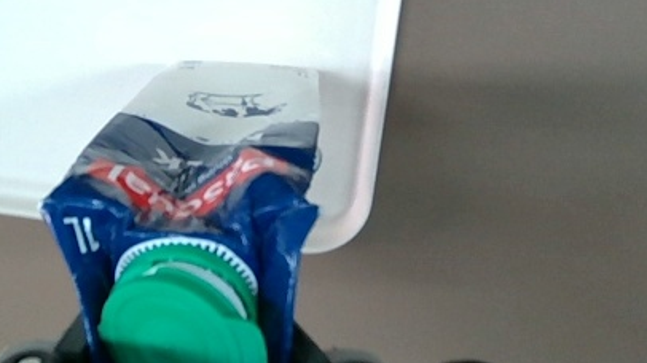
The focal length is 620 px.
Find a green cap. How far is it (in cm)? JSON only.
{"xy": [177, 330], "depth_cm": 11.6}
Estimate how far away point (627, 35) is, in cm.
31.3
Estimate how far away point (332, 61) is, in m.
0.327
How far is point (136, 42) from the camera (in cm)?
34.2
